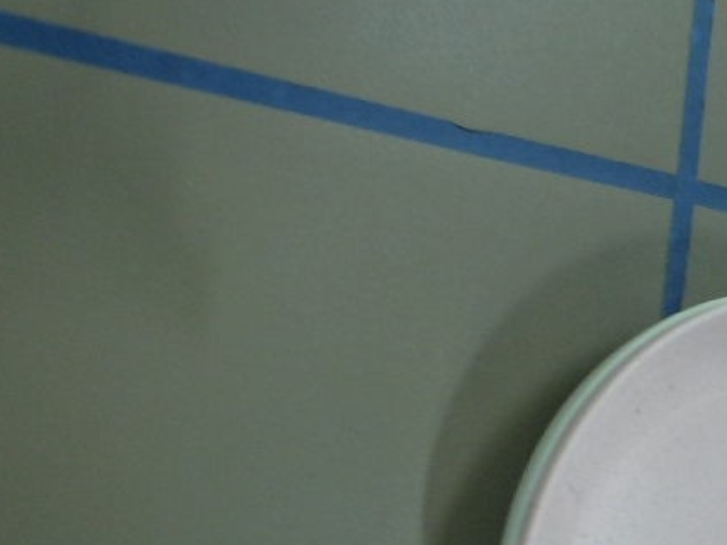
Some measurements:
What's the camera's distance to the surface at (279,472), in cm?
Roughly 26.2 cm.
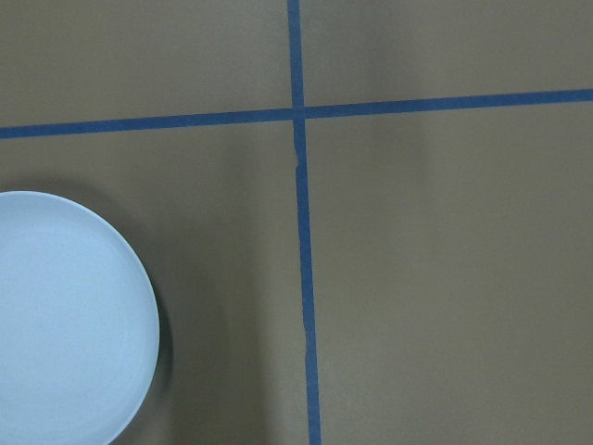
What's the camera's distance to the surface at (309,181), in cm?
Roughly 36.5 cm.
